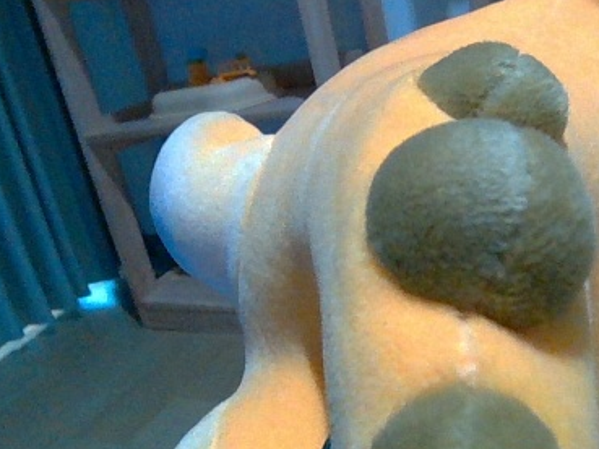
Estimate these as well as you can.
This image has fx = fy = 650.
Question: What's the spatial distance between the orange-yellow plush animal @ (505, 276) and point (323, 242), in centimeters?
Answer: Best guess: 2.4 centimeters.

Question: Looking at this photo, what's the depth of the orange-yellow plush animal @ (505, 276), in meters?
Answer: The orange-yellow plush animal @ (505, 276) sits about 0.058 meters away.

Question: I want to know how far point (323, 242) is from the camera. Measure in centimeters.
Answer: Maybe 7.5 centimeters.

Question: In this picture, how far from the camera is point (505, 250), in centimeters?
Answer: About 5.8 centimeters.

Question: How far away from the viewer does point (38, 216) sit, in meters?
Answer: It's about 1.600 meters away.

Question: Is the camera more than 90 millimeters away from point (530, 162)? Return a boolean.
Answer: False

